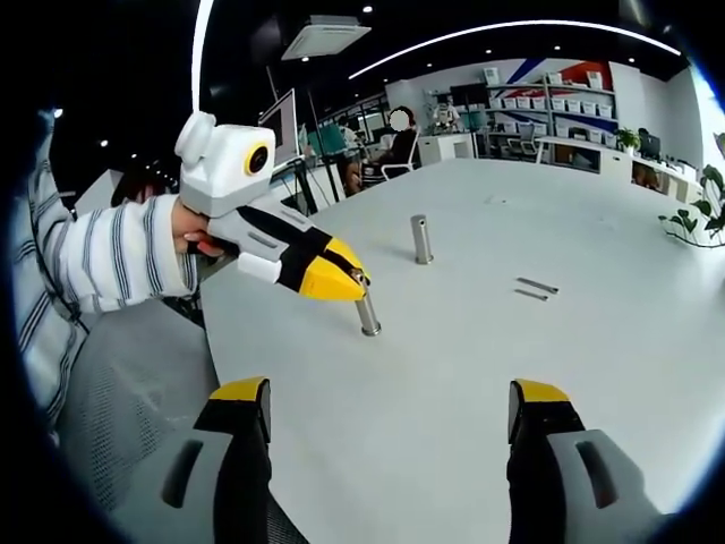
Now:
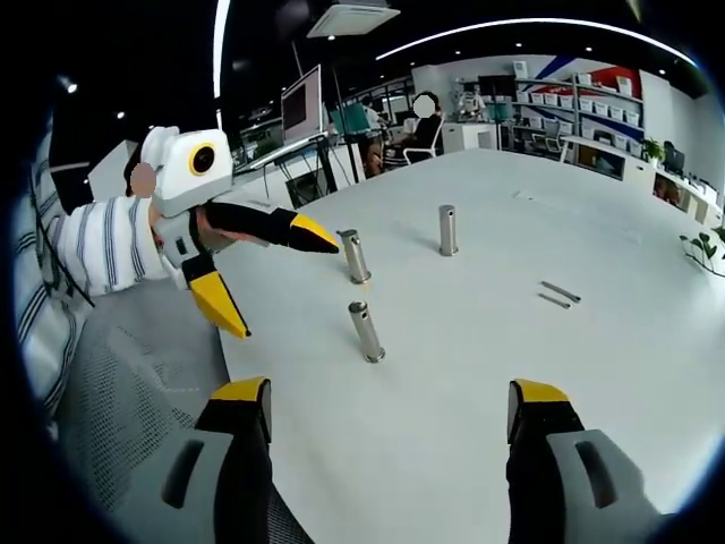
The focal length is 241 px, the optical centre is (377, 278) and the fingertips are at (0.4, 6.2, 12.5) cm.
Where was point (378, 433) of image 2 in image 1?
[373, 435]
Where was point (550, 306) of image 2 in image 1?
[527, 301]
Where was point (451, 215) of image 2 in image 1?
[423, 225]
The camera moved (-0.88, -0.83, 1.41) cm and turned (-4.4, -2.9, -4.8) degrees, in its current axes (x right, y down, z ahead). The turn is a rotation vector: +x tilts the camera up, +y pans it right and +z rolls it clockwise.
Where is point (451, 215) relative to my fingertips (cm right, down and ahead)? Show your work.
In image 1: (423, 225)
Lens distortion: small
Corrected for the turn = (423, 225) rotated by (4.4, 2.9, 4.8) degrees = (442, 209)
Shift in x = 442 - 451 = -9 px, too small to triangulate
Depth by eye ≈ 27.4 cm
Right of the camera ≈ 8.9 cm
Down from the camera ≈ -7.5 cm
From the fingertips = (right, down, depth) - fingertips = (8.9, -7.5, 27.4) - (0.4, 6.2, 12.5) = (8.5, -13.7, 14.9) cm
If I closed now, would that point be between the fingertips? no
